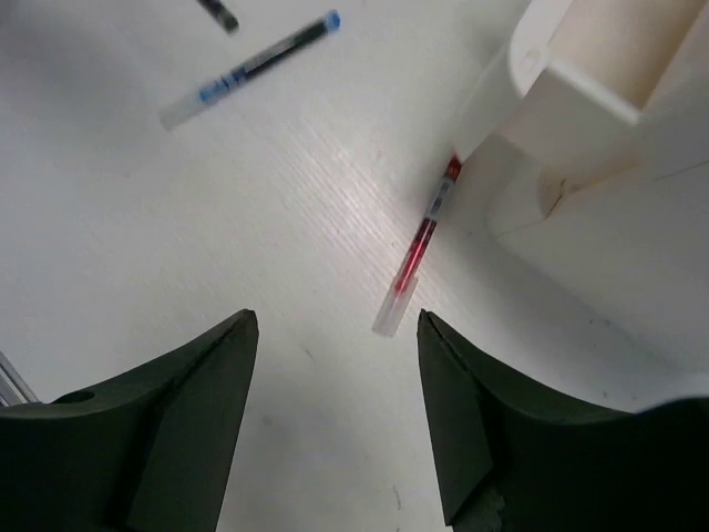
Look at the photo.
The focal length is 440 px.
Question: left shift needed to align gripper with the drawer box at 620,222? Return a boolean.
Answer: false

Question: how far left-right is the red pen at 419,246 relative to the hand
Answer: 49 millimeters right

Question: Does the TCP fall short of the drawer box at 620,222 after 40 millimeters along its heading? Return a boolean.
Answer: true

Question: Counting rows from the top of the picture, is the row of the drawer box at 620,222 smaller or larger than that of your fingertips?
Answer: smaller

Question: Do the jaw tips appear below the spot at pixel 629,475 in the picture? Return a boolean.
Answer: false

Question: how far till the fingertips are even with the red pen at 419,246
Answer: around 118 millimeters

